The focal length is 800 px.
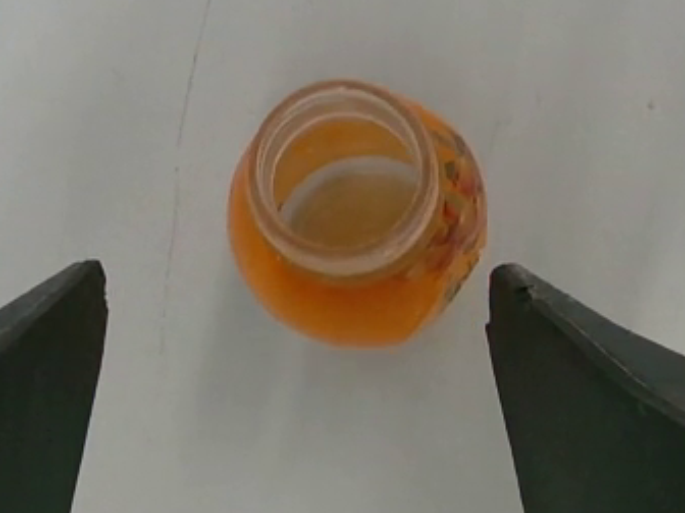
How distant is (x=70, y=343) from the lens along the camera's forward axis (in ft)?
0.42

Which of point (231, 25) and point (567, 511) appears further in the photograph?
point (231, 25)

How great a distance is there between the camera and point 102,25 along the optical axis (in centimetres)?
28.2

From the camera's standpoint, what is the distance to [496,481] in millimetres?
250

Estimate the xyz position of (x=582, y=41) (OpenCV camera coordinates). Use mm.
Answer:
(81, -73, 268)

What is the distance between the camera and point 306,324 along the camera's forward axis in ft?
0.62

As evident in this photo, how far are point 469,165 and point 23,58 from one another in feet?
0.60

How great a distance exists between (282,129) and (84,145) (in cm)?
14.2

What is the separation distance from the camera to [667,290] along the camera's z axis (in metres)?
0.25

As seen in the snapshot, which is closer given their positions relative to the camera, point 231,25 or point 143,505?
point 143,505

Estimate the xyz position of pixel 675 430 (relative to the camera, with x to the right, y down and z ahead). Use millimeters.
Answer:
(32, 16, 79)

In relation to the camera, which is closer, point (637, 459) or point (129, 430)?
point (637, 459)

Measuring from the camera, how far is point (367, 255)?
0.513ft

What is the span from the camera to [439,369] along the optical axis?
0.840 ft

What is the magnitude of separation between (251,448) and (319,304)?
9.7 centimetres

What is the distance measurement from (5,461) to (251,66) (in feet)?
0.65

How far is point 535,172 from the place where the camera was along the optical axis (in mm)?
263
